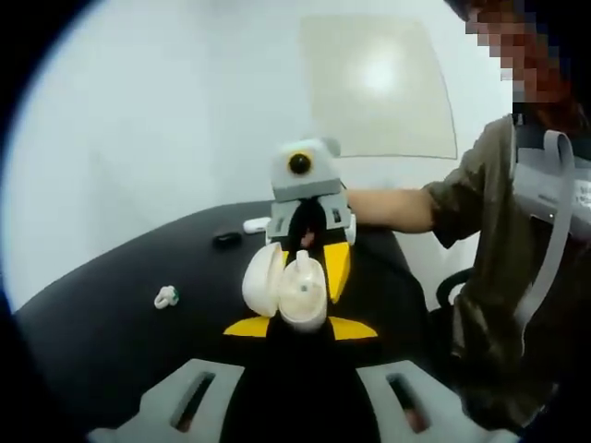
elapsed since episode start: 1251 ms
The white earphone stem at 301,269 or the point at 403,222, farther from camera?

the point at 403,222

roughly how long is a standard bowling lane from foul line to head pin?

about 18.3 m (60 ft)

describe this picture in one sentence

A fisheye view of a black table where grippers with yellow tips are around an open white case, with a person in a dark olive-brown shirt on the right and a few small items on the table.

What depth would a depth sensor at the camera report for the white charging case at 303,297?

10.7 cm

Is the distance from the camera to the loose white earphone at 166,296 greater than the distance to the point at 179,196?

no

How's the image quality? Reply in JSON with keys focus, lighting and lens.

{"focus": "soft", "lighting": "bright, with glare on the wall panel", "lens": "fisheye with dark corners"}

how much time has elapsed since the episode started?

1251 ms have elapsed since the episode started.

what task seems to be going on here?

handling a small open white case

